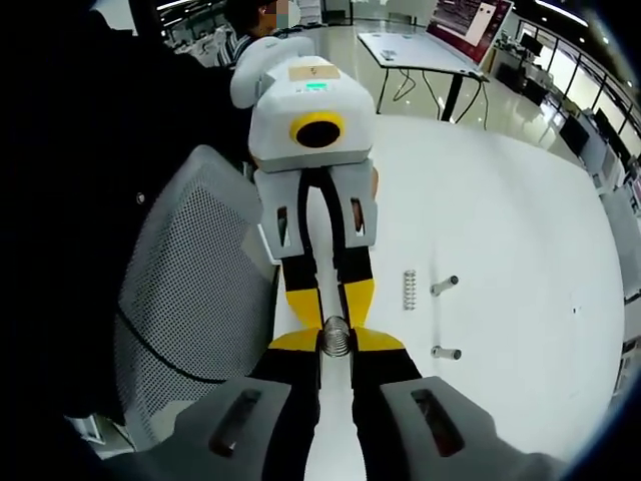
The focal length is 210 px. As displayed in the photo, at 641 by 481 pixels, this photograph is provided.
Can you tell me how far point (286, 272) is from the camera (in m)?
0.136

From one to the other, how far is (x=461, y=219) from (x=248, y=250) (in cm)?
32.7

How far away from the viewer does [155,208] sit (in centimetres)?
15.4

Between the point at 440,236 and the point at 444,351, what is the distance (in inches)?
6.56

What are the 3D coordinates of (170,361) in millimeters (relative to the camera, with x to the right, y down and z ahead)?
(-159, 123, 142)

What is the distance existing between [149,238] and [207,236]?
0.236 feet

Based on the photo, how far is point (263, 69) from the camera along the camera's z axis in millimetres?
83

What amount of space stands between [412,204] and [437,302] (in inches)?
6.11

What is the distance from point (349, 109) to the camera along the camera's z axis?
86 millimetres

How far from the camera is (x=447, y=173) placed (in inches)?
13.52

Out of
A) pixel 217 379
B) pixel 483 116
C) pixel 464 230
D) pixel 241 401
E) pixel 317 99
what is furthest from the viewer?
pixel 483 116

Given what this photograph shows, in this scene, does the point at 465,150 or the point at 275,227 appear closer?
the point at 275,227

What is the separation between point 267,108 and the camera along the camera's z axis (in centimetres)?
8.1

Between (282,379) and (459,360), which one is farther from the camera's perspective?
(459,360)

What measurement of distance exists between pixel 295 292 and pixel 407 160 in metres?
0.335

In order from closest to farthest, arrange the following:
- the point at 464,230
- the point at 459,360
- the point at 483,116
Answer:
the point at 459,360 → the point at 464,230 → the point at 483,116

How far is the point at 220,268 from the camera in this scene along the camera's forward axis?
0.736ft

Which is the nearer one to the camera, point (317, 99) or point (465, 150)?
point (317, 99)

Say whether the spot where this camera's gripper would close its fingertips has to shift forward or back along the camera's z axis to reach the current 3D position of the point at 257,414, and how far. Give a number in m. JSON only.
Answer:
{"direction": "back", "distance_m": 0.084}

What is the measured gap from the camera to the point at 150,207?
0.148 metres

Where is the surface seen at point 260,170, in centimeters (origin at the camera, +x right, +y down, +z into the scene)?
(-4.6, -4.6, 13.4)

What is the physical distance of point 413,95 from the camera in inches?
57.36

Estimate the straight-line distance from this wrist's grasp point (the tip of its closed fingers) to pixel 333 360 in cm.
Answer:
13.6

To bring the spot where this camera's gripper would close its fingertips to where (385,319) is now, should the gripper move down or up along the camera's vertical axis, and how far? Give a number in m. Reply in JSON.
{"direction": "down", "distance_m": 0.039}

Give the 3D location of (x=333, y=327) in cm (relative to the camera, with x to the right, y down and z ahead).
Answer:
(0.2, 5.4, 12.3)

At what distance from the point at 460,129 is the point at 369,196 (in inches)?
18.40

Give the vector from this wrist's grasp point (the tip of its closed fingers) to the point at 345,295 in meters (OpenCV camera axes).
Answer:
(0.007, -0.024, 0.013)
